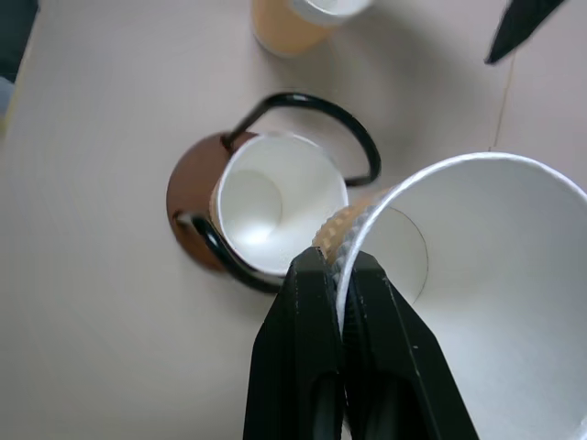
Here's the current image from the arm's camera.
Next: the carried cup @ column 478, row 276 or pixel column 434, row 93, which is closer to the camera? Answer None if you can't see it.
the carried cup @ column 478, row 276

